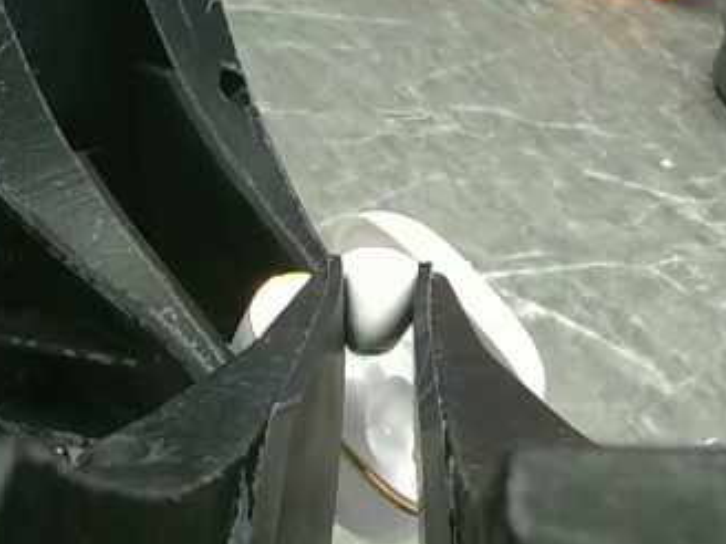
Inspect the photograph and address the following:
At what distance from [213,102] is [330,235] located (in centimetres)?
33.5

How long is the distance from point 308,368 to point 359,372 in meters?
0.052

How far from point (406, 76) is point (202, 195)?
0.446m

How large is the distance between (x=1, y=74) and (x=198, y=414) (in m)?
0.101

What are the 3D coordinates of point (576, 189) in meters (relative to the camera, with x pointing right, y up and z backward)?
(0.145, 0.056, -0.582)

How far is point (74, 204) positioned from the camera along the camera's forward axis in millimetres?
165

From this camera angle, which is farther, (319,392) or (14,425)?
(14,425)

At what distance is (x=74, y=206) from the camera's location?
6.50 inches

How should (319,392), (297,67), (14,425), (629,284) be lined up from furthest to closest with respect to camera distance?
(297,67) → (629,284) → (14,425) → (319,392)

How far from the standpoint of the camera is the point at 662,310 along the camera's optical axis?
0.533 metres

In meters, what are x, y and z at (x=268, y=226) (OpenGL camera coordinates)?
(-0.020, 0.010, -0.186)

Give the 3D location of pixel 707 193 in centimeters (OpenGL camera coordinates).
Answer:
(24.3, 5.5, -60.1)

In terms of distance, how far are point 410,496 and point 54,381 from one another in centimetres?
8.8

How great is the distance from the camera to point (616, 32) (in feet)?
2.288

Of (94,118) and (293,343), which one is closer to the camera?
(293,343)

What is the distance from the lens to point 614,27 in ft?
2.300

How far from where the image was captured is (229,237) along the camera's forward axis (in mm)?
197

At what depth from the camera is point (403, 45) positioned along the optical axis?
64.1cm

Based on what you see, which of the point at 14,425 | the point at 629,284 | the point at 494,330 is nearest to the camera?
the point at 494,330

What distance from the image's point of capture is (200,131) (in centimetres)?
18.7

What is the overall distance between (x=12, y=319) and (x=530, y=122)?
480 mm

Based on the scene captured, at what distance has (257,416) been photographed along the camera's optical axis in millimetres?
88

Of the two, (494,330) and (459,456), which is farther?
(494,330)
